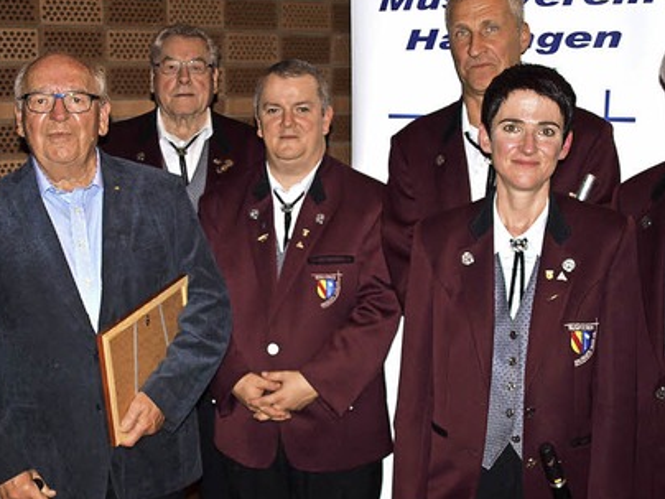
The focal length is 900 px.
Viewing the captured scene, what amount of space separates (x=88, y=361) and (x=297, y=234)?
2.43 ft

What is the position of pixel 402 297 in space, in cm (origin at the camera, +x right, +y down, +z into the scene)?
(21, 15, 276)

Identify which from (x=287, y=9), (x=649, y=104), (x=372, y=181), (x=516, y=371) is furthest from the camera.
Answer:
(x=287, y=9)

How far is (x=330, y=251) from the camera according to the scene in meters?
2.68

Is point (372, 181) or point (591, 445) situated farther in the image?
point (372, 181)

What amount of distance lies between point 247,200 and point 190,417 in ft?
2.25

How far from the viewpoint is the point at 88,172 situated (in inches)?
94.1

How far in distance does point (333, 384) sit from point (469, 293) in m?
0.56

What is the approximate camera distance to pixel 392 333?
8.90 ft

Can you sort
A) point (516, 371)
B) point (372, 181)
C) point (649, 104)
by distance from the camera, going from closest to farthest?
point (516, 371) < point (372, 181) < point (649, 104)

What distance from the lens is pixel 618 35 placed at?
367 centimetres

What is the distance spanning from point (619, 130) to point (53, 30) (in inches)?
97.2

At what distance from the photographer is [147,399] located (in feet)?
7.62

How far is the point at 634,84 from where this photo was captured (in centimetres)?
368

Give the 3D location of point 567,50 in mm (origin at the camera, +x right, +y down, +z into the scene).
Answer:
(951, -810, 3739)

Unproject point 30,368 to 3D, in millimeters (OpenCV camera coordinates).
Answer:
(-782, 307, 2284)

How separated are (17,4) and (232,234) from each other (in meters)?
1.88

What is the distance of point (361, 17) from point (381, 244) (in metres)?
1.58

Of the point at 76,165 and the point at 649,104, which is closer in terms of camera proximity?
the point at 76,165

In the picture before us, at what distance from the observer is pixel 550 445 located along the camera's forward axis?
2.11 meters

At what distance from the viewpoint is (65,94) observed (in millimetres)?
2307

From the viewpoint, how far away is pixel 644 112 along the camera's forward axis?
12.0 feet

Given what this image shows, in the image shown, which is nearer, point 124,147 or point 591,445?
point 591,445
